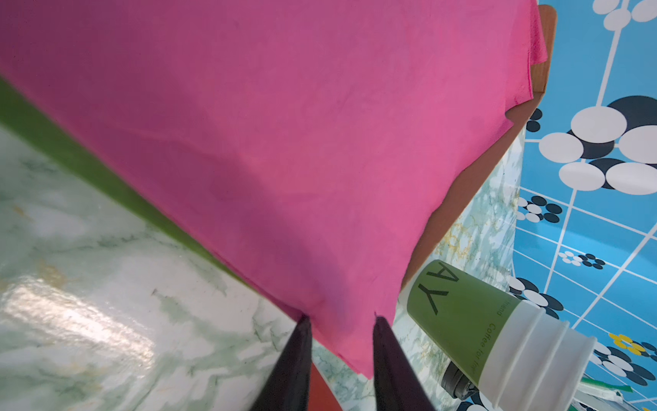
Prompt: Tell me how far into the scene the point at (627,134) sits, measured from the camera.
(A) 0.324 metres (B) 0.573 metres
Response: (A) 0.324 metres

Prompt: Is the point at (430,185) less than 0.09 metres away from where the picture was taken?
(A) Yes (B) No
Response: (B) No

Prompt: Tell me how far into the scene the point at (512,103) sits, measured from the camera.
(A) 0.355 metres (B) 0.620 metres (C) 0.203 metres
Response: (C) 0.203 metres

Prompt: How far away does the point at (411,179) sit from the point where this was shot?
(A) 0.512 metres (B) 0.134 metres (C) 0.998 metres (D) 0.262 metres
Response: (B) 0.134 metres

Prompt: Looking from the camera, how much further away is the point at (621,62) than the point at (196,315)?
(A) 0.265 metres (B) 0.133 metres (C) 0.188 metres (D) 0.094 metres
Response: (B) 0.133 metres

